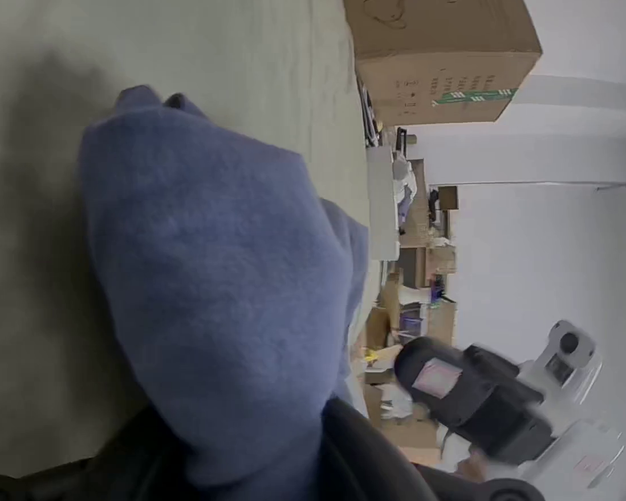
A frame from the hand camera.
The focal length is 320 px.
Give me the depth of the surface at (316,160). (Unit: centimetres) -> 29.5
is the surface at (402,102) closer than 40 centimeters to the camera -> No.
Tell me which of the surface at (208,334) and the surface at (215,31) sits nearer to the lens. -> surface at (208,334)
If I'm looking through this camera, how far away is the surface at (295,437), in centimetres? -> 6.6
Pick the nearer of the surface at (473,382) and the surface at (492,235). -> surface at (473,382)
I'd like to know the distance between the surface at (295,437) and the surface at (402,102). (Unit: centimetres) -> 104.6
